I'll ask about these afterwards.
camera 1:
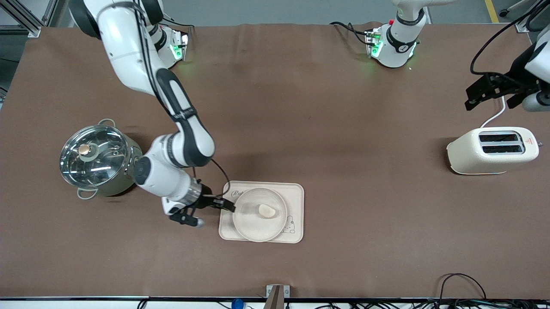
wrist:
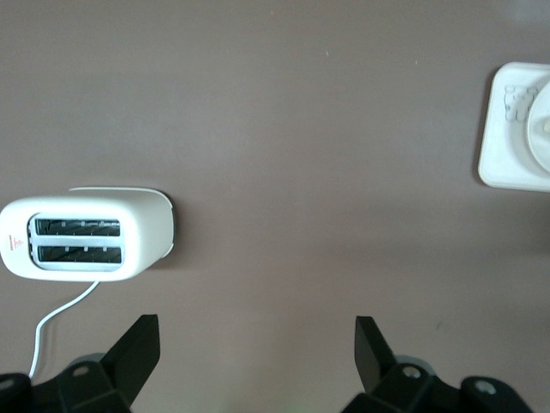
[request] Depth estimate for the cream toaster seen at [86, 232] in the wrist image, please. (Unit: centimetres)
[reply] Roughly 51.3 cm.
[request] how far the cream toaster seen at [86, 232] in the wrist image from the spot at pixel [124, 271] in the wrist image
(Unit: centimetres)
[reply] Roughly 8.7 cm.
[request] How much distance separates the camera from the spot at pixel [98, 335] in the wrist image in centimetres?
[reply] Roughly 67.8 cm.
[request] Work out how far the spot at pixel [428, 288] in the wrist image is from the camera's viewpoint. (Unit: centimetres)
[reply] Roughly 65.8 cm.
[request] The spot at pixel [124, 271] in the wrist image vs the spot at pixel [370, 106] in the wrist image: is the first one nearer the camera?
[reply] Yes.
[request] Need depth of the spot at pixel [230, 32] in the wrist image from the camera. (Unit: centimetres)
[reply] Roughly 60.3 cm.
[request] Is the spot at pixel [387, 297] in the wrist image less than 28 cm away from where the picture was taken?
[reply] No.
